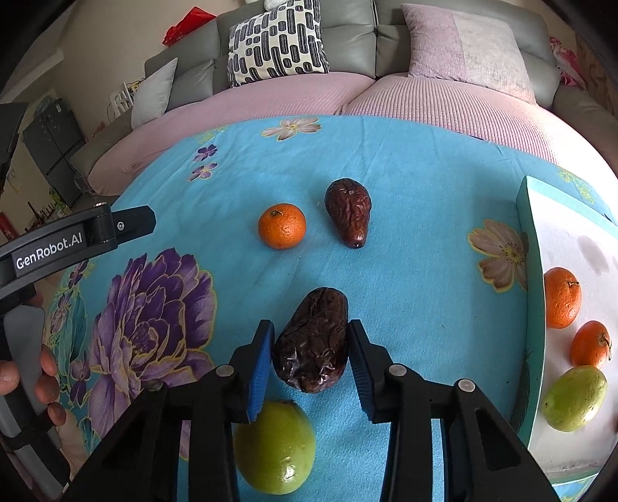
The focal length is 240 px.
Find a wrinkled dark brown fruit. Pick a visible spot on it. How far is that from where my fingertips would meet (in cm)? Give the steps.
Where the fingertips would meet: at (309, 330), depth ≈ 12.9 cm
Wrinkled dark brown fruit: at (309, 353), depth ≈ 9.9 cm
Ahead = object depth − fingertip depth = 9.9 − 12.9 = -3.0 cm
Right of the fingertips ≈ 0.0 cm
Down from the fingertips ≈ 0.2 cm
Straight-line distance = √(ahead² + right² + down²) = √((-3.0)² + 0.0² + 0.2²) = 3.0 cm
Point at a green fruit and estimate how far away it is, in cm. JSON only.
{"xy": [273, 448], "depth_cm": 7.4}
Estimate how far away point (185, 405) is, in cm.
6.1
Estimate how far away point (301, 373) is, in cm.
9.6
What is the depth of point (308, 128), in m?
0.292
